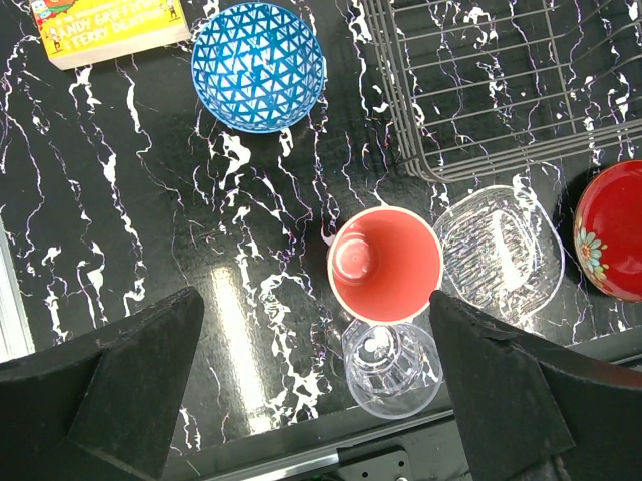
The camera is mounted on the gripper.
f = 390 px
Query: In the horizontal range covered by the orange-green book and the salmon-pink cup, is the salmon-pink cup at the left or right end?
Result: right
Query: A curtain is raised over the photo from its bottom edge. Which of the salmon-pink cup or the orange-green book gets covered first?
Result: the salmon-pink cup
Query: Moving the orange-green book only sideways to close the gap with the salmon-pink cup, does it go right or left?
Result: right
Query: Which side edge, right or left, would the dish rack near x=500, y=85 leave the frame through if it took the longest horizontal path out?
Result: left
Query: Moving sideways at a steady speed, the dish rack near x=500, y=85 would exit the picture slowest by heading which way, left or right?
Result: left
